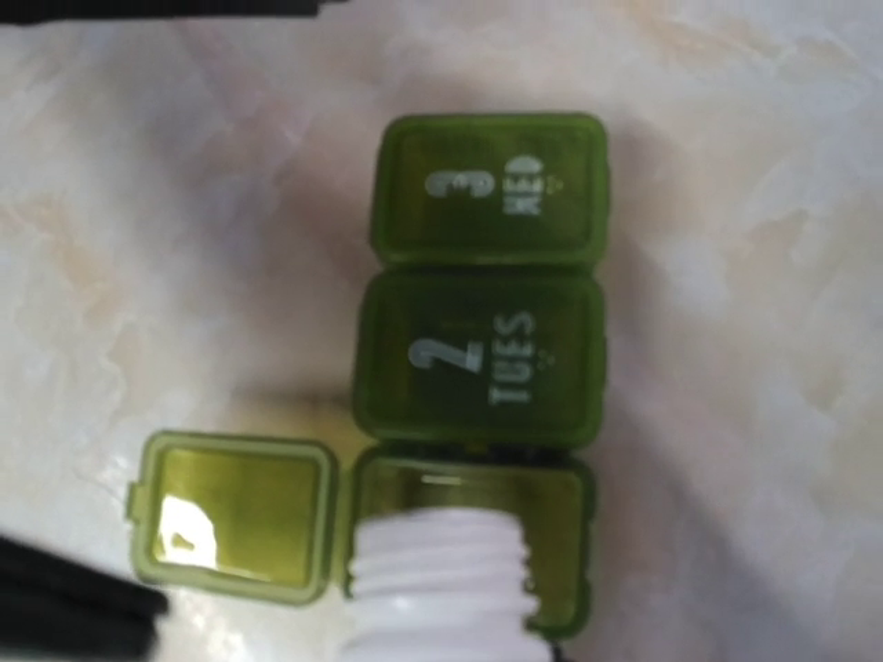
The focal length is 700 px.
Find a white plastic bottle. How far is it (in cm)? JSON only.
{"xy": [439, 573], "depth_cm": 8.0}
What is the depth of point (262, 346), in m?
0.148
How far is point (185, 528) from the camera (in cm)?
12.2
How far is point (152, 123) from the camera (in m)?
0.170
